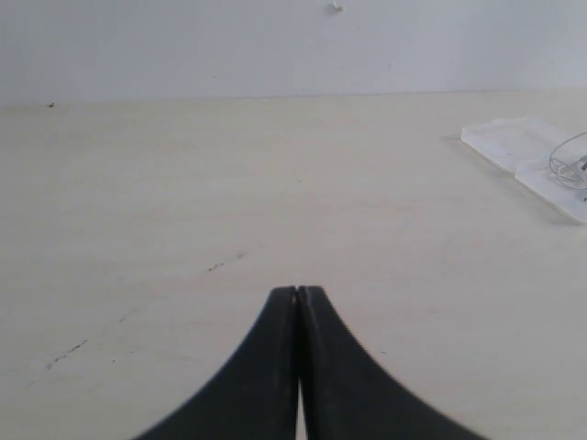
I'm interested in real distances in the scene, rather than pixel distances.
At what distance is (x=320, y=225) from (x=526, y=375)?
197 millimetres

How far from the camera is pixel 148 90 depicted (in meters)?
0.641

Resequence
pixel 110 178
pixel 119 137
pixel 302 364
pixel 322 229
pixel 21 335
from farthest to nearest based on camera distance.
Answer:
pixel 119 137, pixel 110 178, pixel 322 229, pixel 21 335, pixel 302 364

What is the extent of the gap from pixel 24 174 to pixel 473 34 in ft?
1.956

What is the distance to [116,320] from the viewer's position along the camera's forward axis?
32.8 cm

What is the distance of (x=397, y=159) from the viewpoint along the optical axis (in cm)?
52.2

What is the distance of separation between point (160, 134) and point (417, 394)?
42.4cm

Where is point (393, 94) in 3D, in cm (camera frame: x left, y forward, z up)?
(-15.3, 67.9, 15.7)

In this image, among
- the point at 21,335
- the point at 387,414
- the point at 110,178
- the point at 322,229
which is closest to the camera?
the point at 387,414

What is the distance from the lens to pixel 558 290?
357mm

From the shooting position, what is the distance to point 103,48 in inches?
23.57

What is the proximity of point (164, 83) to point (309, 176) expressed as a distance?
283 mm

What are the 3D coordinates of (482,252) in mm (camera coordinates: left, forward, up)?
(-165, 392, -46)

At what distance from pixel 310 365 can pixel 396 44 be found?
2.036 feet

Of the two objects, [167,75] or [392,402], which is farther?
[167,75]

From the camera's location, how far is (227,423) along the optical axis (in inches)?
2.44

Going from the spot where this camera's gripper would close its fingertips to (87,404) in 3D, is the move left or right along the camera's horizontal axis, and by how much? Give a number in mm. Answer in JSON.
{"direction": "left", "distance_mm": 125}

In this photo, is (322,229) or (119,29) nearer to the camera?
(322,229)

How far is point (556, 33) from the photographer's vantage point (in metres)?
0.647

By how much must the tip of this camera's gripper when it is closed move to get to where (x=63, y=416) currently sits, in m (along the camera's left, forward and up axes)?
(0.136, 0.150, -0.097)

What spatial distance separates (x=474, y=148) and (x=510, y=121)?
95 millimetres

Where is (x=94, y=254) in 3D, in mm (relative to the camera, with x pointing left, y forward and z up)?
(166, 384, -46)

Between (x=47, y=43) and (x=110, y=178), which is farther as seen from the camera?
(x=47, y=43)

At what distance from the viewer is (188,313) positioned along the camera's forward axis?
0.334 meters

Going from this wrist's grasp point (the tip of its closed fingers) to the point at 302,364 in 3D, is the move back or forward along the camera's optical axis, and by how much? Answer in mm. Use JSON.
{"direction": "back", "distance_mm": 19}

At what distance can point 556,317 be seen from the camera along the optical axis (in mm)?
335

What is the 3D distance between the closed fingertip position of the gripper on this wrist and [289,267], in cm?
25.5
